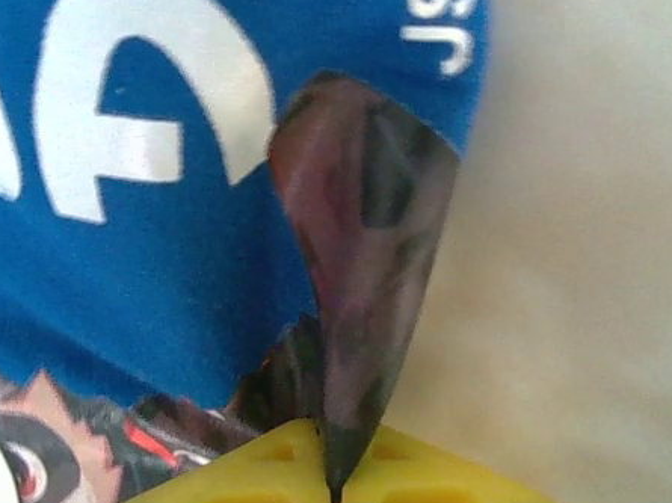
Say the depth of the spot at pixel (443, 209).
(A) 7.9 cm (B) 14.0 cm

A

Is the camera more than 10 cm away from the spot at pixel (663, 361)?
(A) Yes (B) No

B

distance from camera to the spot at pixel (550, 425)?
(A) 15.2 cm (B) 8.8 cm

B

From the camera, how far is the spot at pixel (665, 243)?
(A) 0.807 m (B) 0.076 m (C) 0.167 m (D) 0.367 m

B

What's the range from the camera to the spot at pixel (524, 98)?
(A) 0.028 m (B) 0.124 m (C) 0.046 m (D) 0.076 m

D

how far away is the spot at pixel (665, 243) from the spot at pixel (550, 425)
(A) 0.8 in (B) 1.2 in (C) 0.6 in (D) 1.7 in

B

